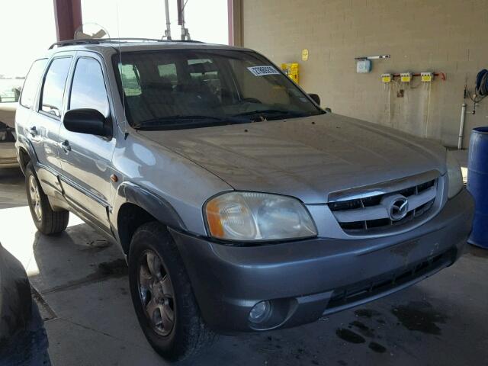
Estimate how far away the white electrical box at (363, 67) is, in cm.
962.5
